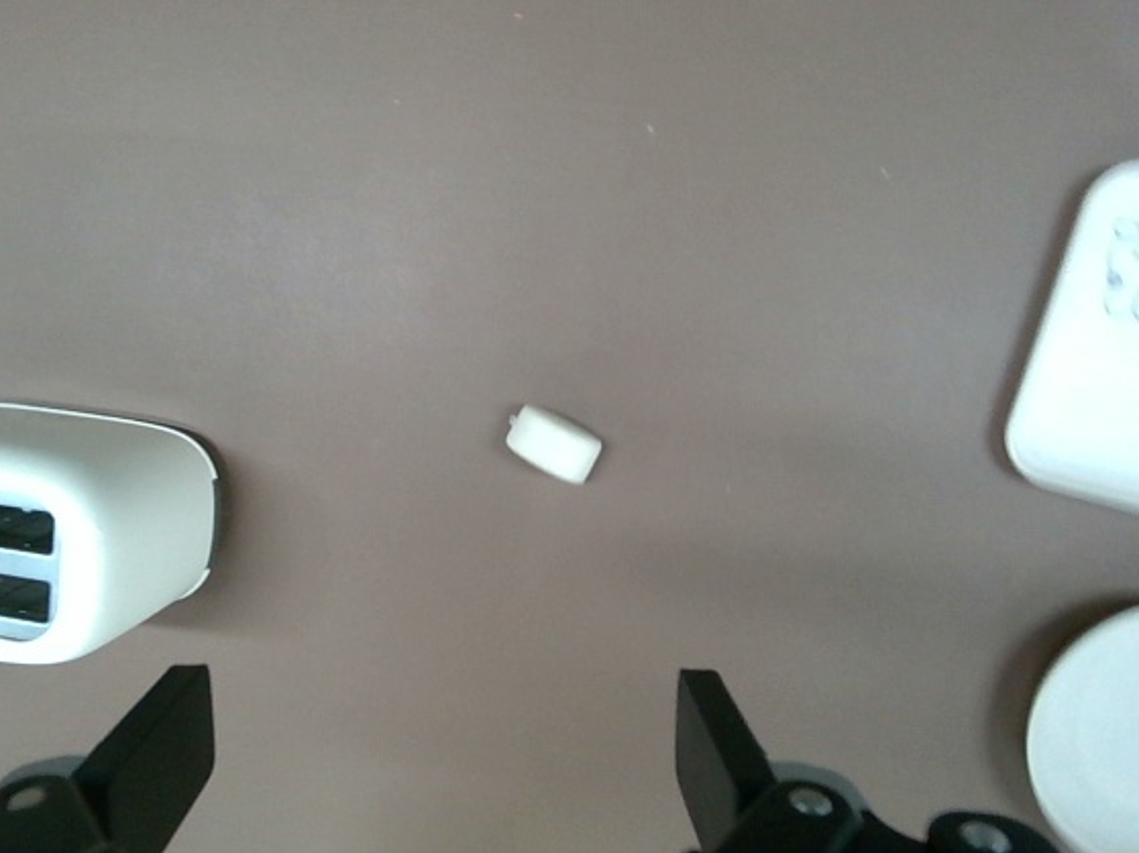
Q: From this vantage point, how far off is the bun seen at (553, 444)?
A: Approx. 55.2 cm.
Q: I'm curious how wide the bun seen at (553, 444) is.
A: Approx. 4.0 cm.
Q: Based on this photo, what's the distance between the tray seen at (1089, 359) and the bun seen at (553, 444)?
A: Approx. 37.2 cm.
